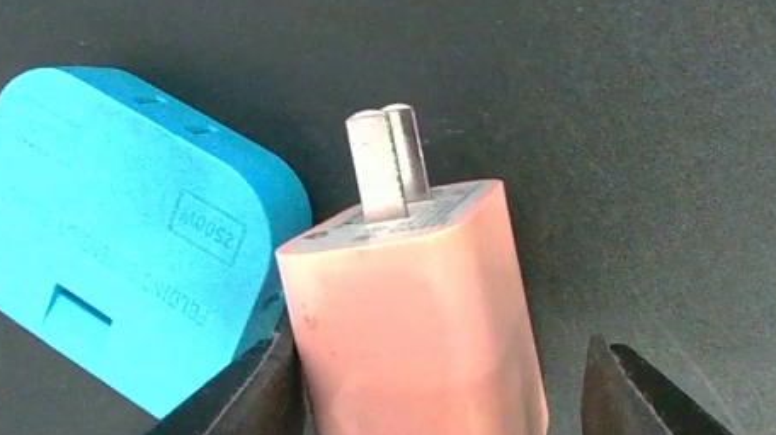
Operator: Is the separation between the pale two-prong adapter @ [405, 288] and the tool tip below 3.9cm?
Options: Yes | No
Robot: Yes
